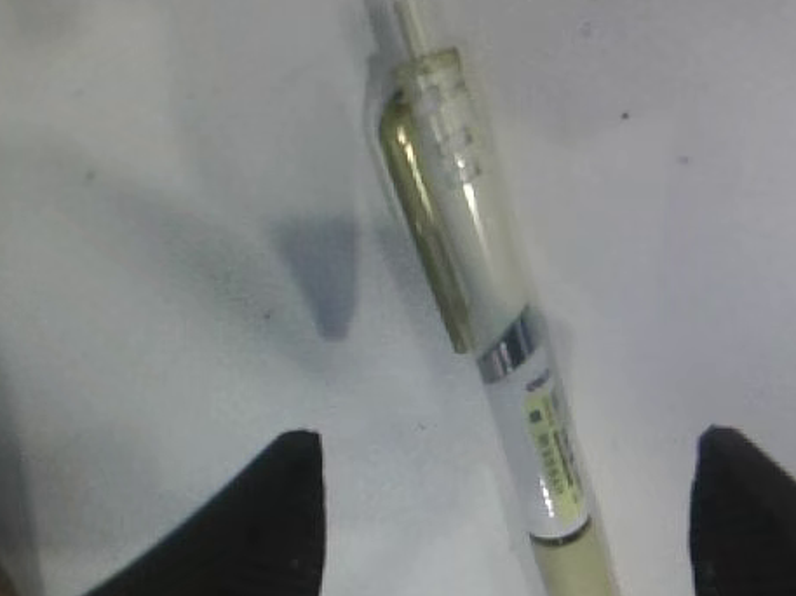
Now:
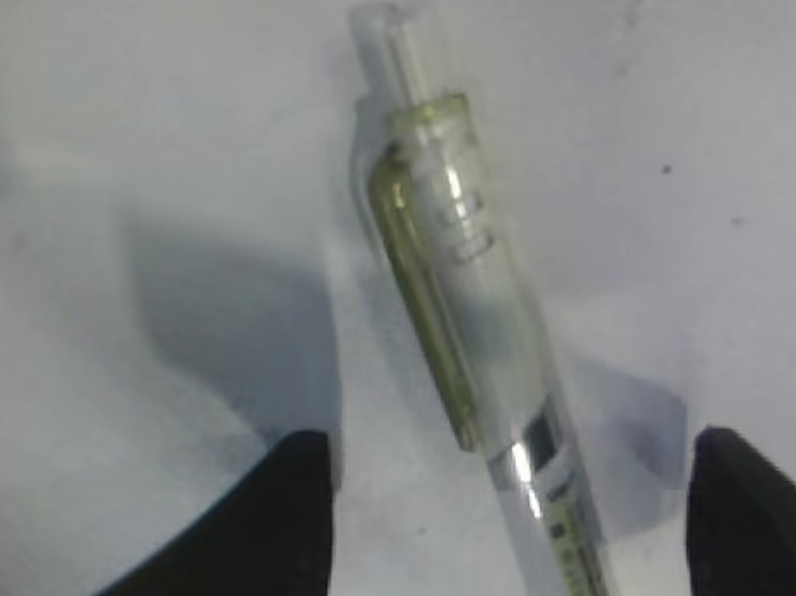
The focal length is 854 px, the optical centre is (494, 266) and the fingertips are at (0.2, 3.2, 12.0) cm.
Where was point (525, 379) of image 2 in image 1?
[507, 287]
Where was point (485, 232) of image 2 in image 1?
[474, 163]
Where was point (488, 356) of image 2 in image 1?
[477, 267]
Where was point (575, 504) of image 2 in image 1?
[550, 395]
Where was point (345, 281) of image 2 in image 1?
[359, 209]
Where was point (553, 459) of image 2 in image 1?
[531, 355]
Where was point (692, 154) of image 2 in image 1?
[646, 101]
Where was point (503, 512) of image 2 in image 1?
[490, 405]
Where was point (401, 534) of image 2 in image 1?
[404, 427]
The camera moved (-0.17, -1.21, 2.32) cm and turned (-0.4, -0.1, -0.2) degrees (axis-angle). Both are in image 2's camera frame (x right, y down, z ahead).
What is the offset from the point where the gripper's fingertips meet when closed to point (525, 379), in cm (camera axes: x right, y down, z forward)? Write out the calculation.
Same point in image 1: (507, 287)
Lens distortion: small
Corrected for the turn = (507, 287) rotated by (0.4, 0.1, 0.2) degrees = (508, 281)
Disparity in y = 281 − 379 = -98 px
Pixels from centre = 281 − 266 = 15 px
Depth = (focal length × move down − pixels from centre × move ahead) ÷ disparity = (854 × (-1.21) − 15 × 2.32) ÷ (-98) = (-1033.34 − 34.8) ÷ (-98) = -1068.14 ÷ (-98) = 10.9 cm
Right of the camera = (x − centre x) × depth ÷ focal length = (525 − 494) × 10.9 ÷ 854 = 0.4 cm
Down from the camera = (y − centre y) × depth ÷ focal length = (379 − 266) × 10.9 ÷ 854 = 1.4 cm
From the fingertips = (right, down, depth) − fingertips = (0.4, 1.4, 10.9) − (0.2, 3.2, 12.0) = (0.2, -1.8, -1.1) cm
Between the fingers? no
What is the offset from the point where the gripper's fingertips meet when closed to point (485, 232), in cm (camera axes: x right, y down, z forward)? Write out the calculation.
Same point in image 1: (474, 163)
Lens distortion: small
Corrected for the turn = (474, 163) rotated by (0.4, 0.1, 0.2) degrees = (476, 157)
Disparity in y = 157 − 232 = -75 px
Pixels from centre = 157 − 266 = -109 px
Depth = (focal length × move down − pixels from centre × move ahead) ÷ disparity = (854 × (-1.21) − (-109) × 2.32) ÷ (-75) = (-1033.34 − (-252.88)) ÷ (-75) = -780.46 ÷ (-75) = 10.4 cm
Right of the camera = (x − centre x) × depth ÷ focal length = (485 − 494) × 10.4 ÷ 854 = -0.1 cm
Down from the camera = (y − centre y) × depth ÷ focal length = (232 − 266) × 10.4 ÷ 854 = -0.4 cm
From the fingertips = (right, down, depth) − fingertips = (-0.1, -0.4, 10.4) − (0.2, 3.2, 12.0) = (-0.3, -3.6, -1.6) cm
Between the fingers? no
